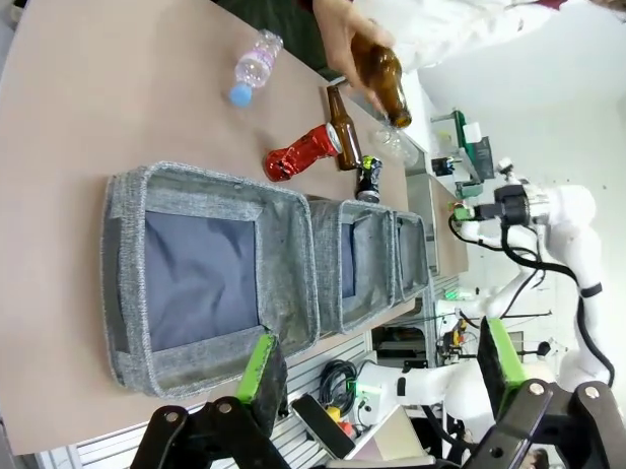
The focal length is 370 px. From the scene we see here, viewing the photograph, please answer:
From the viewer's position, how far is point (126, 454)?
43.9cm

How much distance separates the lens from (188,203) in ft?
1.42

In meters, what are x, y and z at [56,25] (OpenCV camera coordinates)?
(-0.283, -0.230, 0.285)

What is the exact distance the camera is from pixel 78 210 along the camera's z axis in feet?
1.04

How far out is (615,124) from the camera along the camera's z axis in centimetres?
250.9

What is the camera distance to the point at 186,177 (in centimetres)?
36.0

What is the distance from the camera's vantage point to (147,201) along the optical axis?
37.7 cm

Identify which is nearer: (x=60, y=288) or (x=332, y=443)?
(x=60, y=288)

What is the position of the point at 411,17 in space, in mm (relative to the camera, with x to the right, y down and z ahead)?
(196, -435, 630)

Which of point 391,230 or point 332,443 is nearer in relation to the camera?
point 332,443

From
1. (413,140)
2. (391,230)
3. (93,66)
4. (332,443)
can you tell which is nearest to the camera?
(93,66)

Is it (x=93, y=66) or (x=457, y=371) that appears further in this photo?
(x=457, y=371)

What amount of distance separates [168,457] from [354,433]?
1.08 meters

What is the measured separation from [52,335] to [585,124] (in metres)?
3.88

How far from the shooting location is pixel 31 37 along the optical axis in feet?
0.86

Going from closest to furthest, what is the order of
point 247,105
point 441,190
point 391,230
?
point 247,105 < point 391,230 < point 441,190

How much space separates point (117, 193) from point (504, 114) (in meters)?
3.66

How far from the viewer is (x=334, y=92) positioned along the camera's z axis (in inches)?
30.69

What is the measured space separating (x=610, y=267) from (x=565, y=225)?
2.86m

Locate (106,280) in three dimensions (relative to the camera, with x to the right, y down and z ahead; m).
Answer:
(-0.209, 0.046, 0.330)

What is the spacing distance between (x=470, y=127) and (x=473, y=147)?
153 millimetres

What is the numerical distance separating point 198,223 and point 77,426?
283 mm

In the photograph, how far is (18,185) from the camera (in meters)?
0.26
